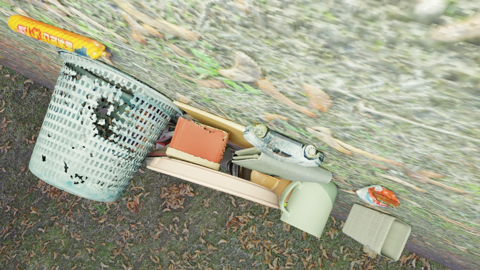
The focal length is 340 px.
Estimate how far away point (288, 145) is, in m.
0.417
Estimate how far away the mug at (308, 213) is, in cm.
66.8
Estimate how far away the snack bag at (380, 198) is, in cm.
49.3
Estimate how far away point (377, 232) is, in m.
0.766
